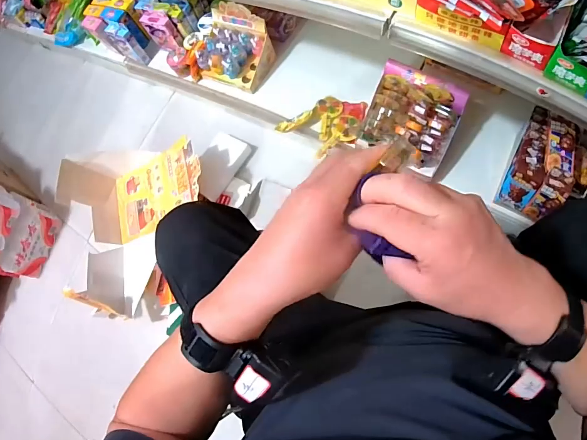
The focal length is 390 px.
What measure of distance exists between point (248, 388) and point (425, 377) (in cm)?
14.9

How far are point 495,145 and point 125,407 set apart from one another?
89.4 cm

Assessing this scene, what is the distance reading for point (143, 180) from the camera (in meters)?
1.07

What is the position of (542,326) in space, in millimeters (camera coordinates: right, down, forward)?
(185, 83, 239)

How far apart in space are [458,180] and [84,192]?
99.3cm

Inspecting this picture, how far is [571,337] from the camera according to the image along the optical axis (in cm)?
23.3

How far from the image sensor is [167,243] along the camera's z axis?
53.8 cm

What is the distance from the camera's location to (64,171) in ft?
3.05

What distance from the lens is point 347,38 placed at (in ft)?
3.19

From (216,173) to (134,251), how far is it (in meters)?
0.33

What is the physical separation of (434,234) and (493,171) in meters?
0.68

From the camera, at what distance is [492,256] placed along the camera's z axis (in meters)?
0.24

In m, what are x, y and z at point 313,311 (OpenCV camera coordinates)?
(0.028, 0.132, 0.547)

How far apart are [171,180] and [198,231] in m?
0.54

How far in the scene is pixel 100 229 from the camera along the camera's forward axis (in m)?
1.00

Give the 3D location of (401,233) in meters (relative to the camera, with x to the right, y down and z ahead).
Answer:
(0.073, 0.010, 0.254)

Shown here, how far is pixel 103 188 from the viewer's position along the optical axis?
1.04 metres

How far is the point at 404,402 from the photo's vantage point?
0.28 meters
